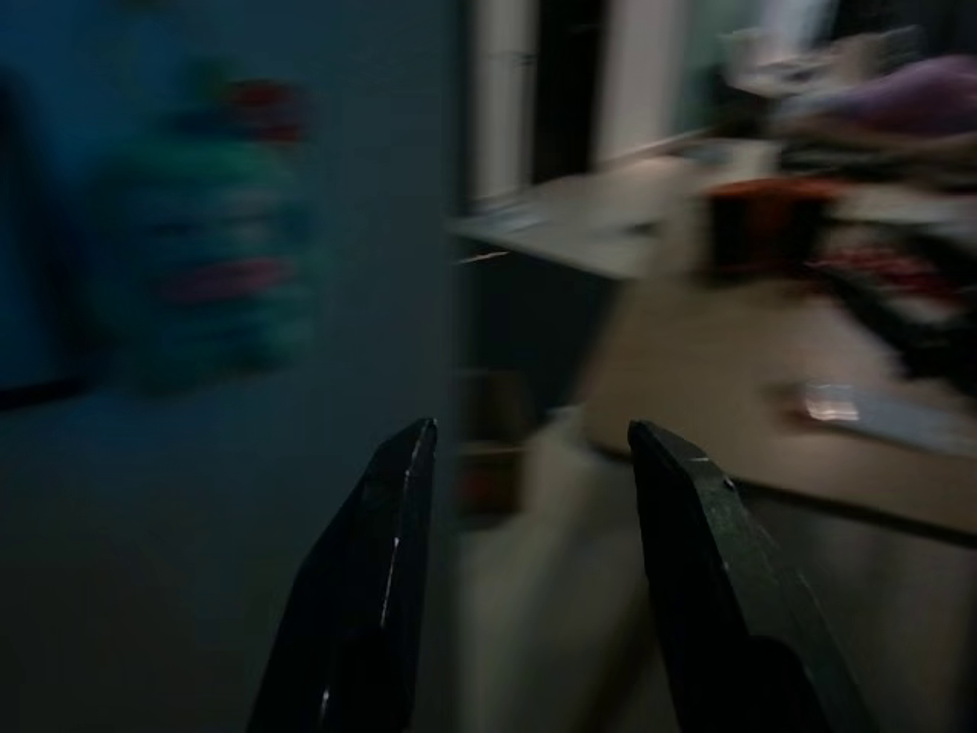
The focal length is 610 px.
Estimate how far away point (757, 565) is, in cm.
7.4
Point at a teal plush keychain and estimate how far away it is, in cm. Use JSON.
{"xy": [205, 297], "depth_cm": 23.1}
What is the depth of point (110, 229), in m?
0.208
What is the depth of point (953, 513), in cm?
39.7
